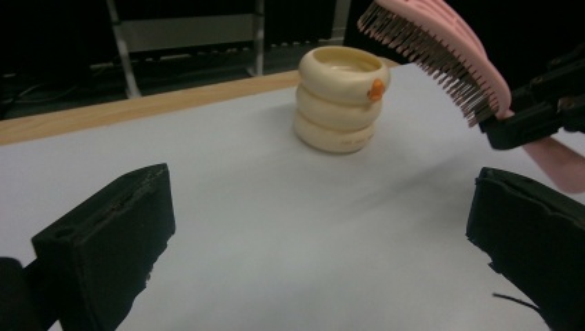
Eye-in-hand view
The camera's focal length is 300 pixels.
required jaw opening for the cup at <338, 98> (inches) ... 4
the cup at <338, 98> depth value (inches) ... 12
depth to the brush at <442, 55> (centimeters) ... 20
